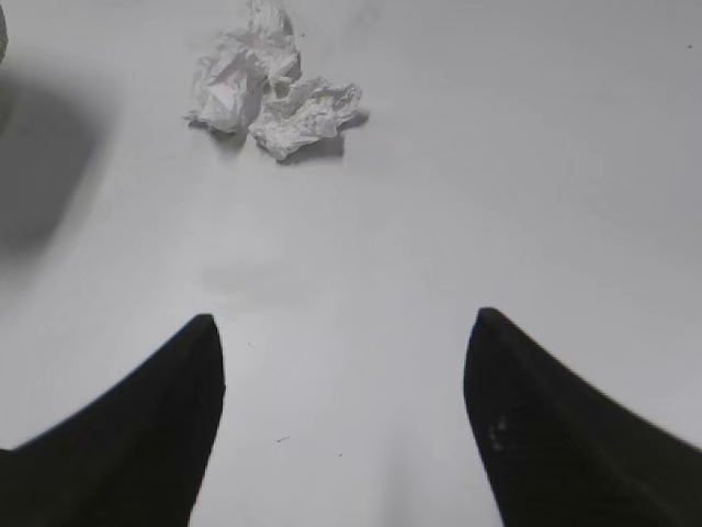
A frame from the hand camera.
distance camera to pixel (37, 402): 29.4 centimetres.
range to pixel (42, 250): 33.1 centimetres.
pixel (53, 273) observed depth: 32.4 centimetres.
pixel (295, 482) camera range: 27.7 centimetres.
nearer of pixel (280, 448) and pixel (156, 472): Pixel (156, 472).
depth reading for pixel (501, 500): 10.3 centimetres.
